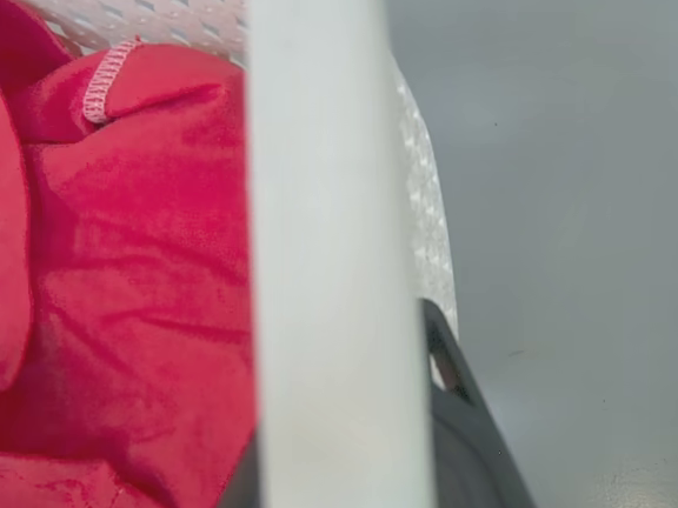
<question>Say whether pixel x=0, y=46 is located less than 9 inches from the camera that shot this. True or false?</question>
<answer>True.</answer>
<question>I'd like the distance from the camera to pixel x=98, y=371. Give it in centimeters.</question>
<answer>15.9 centimeters.</answer>
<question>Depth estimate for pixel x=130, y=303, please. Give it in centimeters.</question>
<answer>15.7 centimeters.</answer>
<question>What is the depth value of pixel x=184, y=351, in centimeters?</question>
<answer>15.6 centimeters.</answer>
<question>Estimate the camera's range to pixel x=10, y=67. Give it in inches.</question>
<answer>6.0 inches.</answer>
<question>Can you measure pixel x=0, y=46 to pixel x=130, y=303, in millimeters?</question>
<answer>76 millimeters.</answer>
